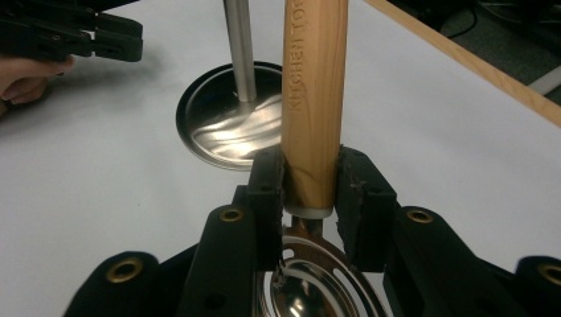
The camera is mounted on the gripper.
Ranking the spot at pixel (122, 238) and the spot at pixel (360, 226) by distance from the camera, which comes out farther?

Between the spot at pixel (360, 226) and the spot at pixel (122, 238), the one that lies farther from the camera is the spot at pixel (122, 238).

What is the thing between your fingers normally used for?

Preparing or serving food

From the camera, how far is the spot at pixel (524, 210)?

The range from the camera to the spot at pixel (524, 210) is 244mm.

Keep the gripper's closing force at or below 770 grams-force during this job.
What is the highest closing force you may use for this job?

The highest closing force allowed is 770 grams-force.

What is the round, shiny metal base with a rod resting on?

A white tabletop

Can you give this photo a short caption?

Gripper holding a wooden-handled kitchen tool

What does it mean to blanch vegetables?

Boil briefly, then cool in ice water

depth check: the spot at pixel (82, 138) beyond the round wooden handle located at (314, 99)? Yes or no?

Yes

